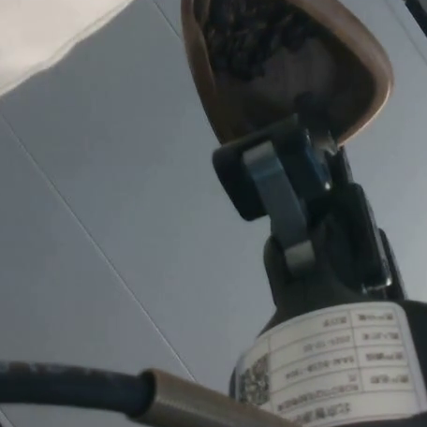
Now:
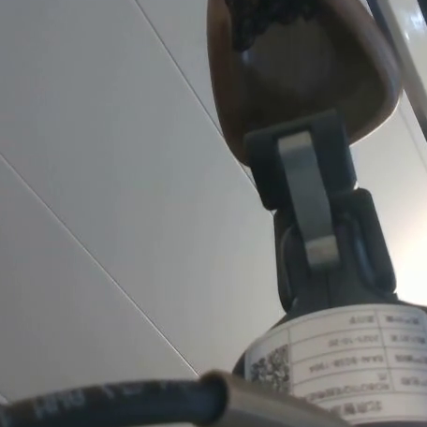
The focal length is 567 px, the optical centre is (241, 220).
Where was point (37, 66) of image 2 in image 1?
[188, 235]
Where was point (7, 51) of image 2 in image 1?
[164, 223]
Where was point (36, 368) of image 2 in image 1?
out of view
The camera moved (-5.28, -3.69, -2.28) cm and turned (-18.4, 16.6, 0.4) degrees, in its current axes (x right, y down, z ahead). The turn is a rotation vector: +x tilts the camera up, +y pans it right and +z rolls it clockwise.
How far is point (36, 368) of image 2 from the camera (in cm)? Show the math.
Match in image 1: out of view, so can't triangulate
Depth ≈ 116.9 cm
